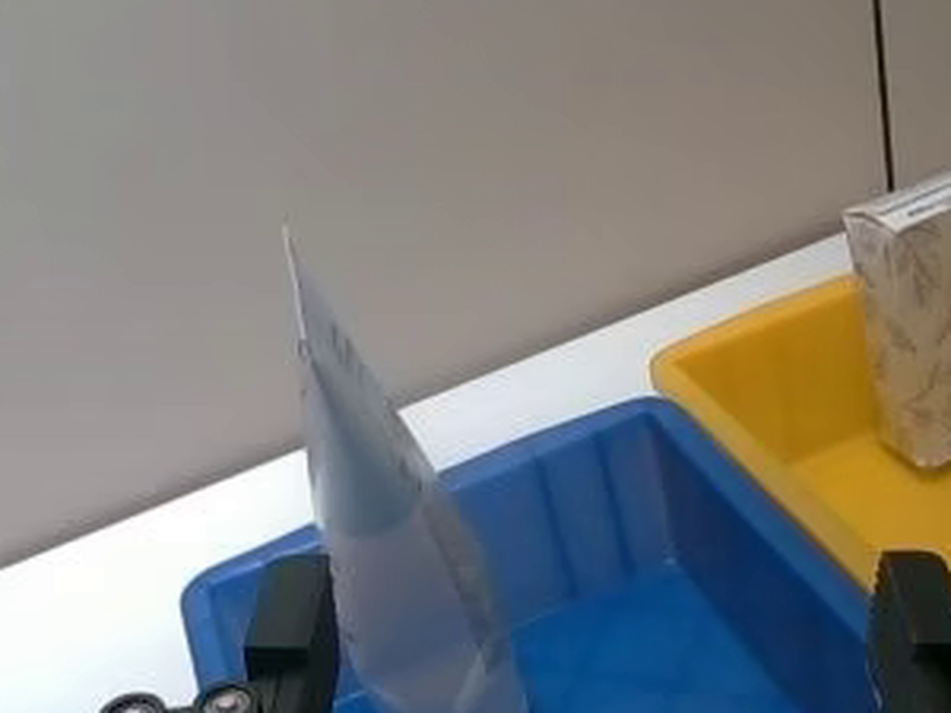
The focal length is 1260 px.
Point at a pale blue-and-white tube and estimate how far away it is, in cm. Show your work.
Position in the image: (401, 587)
Opposite edges: (317, 525), (440, 482)
Size in the image = √((440 - 317)² + (525 - 482)²) = 130 px
Actual size ≈ 3.6 cm
Distance from the camera = focal length × actual size / size in the image = 1260 × 3.6 / 130 = 34.9 cm
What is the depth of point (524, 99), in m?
0.581
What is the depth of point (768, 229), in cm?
66.8
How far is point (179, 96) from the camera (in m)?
0.522
